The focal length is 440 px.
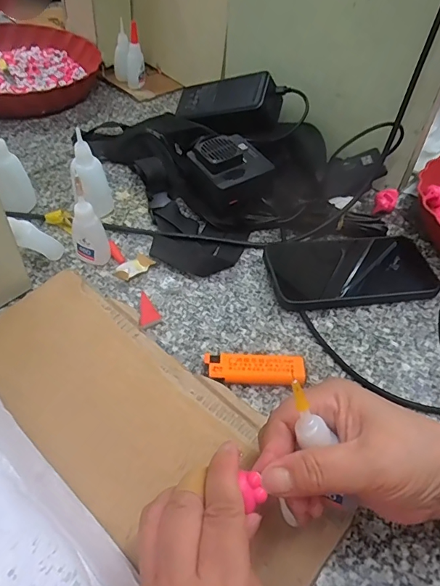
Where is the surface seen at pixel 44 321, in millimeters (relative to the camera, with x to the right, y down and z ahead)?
(-147, 24, 365)

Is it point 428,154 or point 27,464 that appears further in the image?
point 428,154

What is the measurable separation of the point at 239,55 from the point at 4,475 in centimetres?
56.1

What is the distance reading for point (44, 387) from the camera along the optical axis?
0.319 meters

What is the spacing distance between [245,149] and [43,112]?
0.317 meters

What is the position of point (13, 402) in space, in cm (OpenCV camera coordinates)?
(-14.5, 7.7, 30.5)

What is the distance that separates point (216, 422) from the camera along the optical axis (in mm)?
312

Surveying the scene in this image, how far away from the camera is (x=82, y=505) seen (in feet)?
0.854

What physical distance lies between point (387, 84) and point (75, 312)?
41.0 centimetres

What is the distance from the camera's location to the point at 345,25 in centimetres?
47.6

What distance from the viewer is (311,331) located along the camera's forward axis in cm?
38.5

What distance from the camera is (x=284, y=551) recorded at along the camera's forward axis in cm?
25.9

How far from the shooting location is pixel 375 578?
0.856ft

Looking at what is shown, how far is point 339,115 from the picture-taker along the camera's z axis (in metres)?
0.539

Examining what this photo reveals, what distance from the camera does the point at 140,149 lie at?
53.3cm

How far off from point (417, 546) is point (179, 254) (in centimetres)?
30.2

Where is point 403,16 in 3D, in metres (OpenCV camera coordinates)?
(0.184, -0.279, 0.438)

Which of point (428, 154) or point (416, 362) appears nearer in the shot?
point (416, 362)

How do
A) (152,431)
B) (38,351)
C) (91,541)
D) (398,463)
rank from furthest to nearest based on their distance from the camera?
(38,351), (152,431), (91,541), (398,463)

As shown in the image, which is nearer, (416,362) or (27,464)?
(27,464)

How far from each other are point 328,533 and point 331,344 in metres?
0.155

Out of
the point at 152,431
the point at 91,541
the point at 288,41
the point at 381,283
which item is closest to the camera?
the point at 91,541

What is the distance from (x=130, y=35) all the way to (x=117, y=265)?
0.430m
